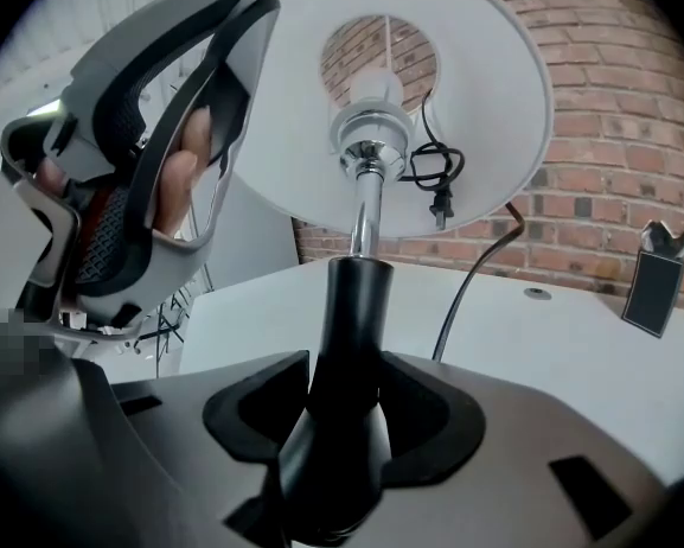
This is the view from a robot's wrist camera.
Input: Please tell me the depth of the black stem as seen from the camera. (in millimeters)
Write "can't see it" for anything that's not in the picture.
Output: approx. 93 millimeters
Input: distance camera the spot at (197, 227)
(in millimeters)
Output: approx. 665 millimeters
